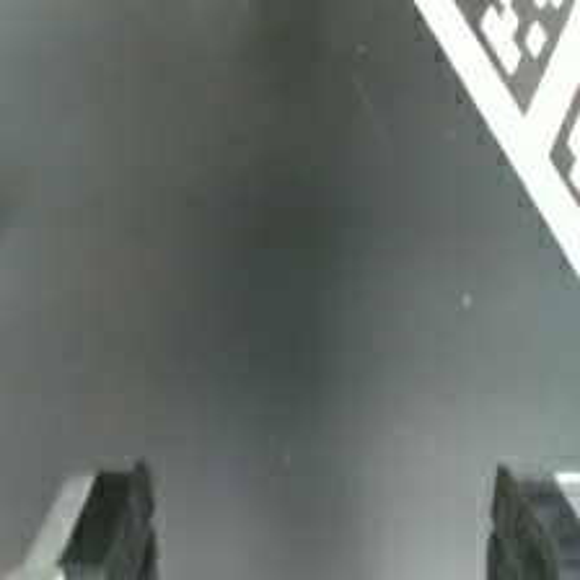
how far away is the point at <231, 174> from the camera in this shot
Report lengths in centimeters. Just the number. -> 16.1
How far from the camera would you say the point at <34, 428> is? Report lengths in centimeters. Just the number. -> 14.5
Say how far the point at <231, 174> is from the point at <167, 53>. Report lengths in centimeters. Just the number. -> 3.6
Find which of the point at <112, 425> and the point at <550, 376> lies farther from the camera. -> point at <550, 376>
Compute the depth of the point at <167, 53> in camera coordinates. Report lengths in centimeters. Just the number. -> 16.0
